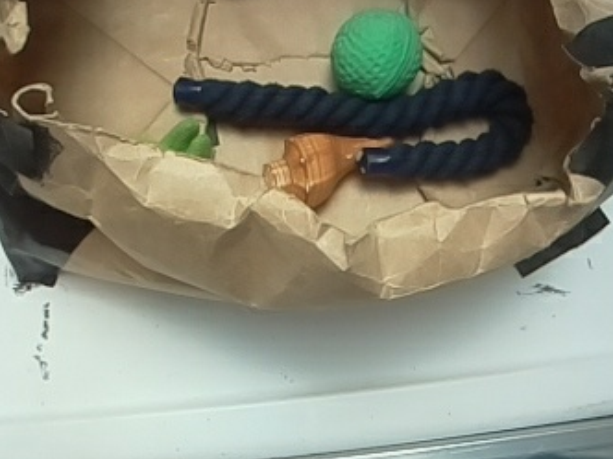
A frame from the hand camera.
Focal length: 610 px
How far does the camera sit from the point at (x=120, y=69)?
29.0 cm

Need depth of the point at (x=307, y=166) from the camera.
27.2 cm

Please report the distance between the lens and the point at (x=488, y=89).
28.3 cm

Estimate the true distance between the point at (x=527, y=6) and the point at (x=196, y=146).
16.4 cm

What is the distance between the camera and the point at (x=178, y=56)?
29.4 cm

